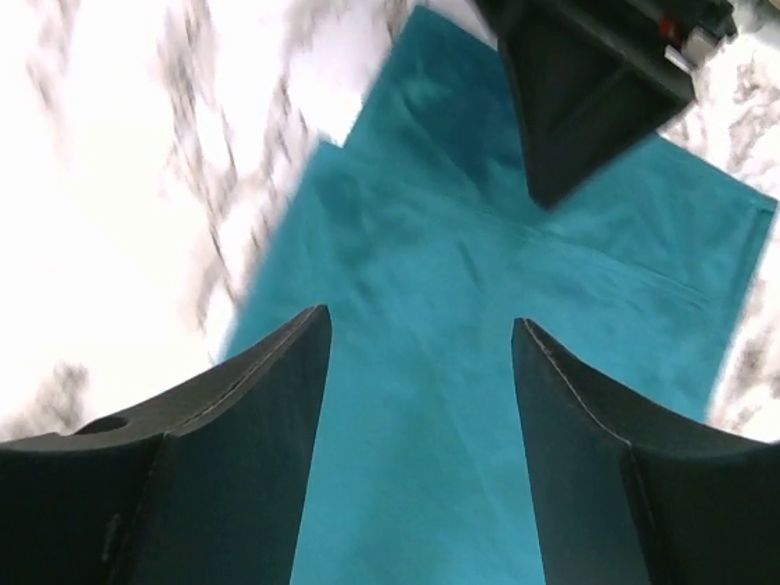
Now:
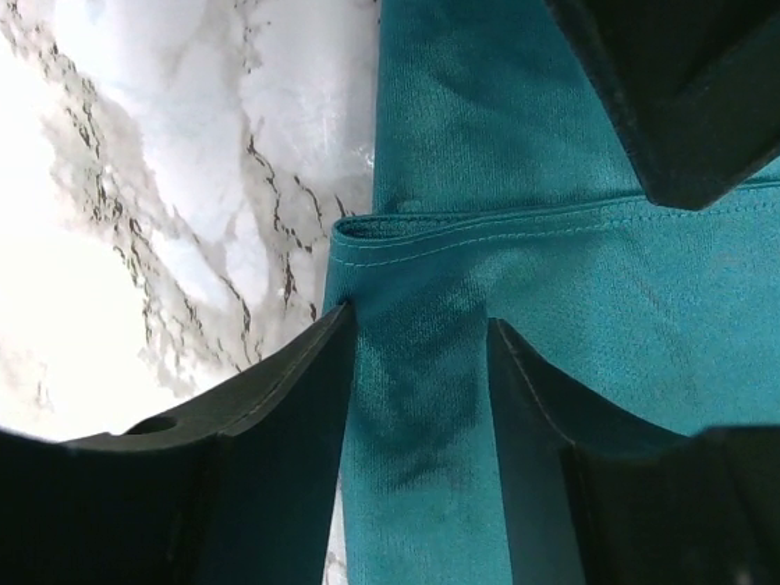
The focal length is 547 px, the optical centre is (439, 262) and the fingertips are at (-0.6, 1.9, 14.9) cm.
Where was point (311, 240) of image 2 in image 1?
[294, 155]
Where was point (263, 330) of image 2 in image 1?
[241, 193]
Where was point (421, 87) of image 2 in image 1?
[393, 102]
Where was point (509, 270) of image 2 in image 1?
[402, 217]
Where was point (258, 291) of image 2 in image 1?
[248, 169]
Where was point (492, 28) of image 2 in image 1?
[444, 90]
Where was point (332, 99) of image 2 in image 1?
[341, 85]
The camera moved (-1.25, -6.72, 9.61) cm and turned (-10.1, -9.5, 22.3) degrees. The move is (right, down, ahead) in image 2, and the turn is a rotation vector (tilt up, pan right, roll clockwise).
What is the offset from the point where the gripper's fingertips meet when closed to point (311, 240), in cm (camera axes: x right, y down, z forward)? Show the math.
In image 1: (294, 155)
Lens distortion: small
Corrected for the turn = (294, 155) rotated by (10.1, 9.5, -22.3) degrees = (334, 106)
Shift in y = 106 − 240 = -134 px
Pixels from centre = 106 − 262 = -156 px
Depth = (focal length × move down − pixels from centre × move ahead) / shift = (547 × (-6.72) − (-156) × 9.61) / (-134) = (-3675.84 − (-1499.16)) / (-134) = -2176.68 / (-134) = 16.2 cm
Right of the camera = (x − centre x) × depth / focal length = (311 − 439) × 16.2 / 547 = -3.8 cm
Down from the camera = (y − centre y) × depth / focal length = (240 − 262) × 16.2 / 547 = -0.7 cm
From the fingertips = (right, down, depth) − fingertips = (-3.8, -0.7, 16.2) − (-0.6, 1.9, 14.9) = (-3.2, -2.6, 1.3) cm
Between the fingers? no
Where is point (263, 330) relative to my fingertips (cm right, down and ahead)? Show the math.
In image 1: (241, 193)
Lens distortion: small
Corrected for the turn = (241, 193) rotated by (10.1, 9.5, -22.3) degrees = (304, 163)
Shift in y = 163 − 330 = -167 px
Pixels from centre = 163 − 262 = -99 px
Depth = (focal length × move down − pixels from centre × move ahead) / shift = (547 × (-6.72) − (-99) × 9.61) / (-167) = (-3675.84 − (-951.39)) / (-167) = -2724.45 / (-167) = 16.3 cm
Right of the camera = (x − centre x) × depth / focal length = (263 − 439) × 16.3 / 547 = -5.2 cm
Down from the camera = (y − centre y) × depth / focal length = (330 − 262) × 16.3 / 547 = 2.0 cm
From the fingertips = (right, down, depth) − fingertips = (-5.2, 2.0, 16.3) − (-0.6, 1.9, 14.9) = (-4.6, 0.1, 1.4) cm
Between the fingers? maybe
